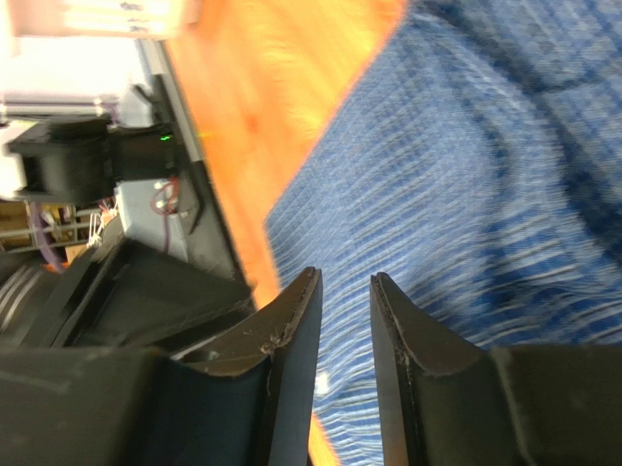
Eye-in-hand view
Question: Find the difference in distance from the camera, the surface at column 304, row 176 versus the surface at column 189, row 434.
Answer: I'd say 22.9 centimetres.

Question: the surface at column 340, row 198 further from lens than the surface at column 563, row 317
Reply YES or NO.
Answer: YES

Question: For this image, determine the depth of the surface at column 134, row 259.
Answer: Close to 25.1 centimetres.

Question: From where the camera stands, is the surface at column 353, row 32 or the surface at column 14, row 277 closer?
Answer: The surface at column 353, row 32, by the look of it.

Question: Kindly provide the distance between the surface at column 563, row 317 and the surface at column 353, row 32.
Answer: Approximately 17.0 centimetres.

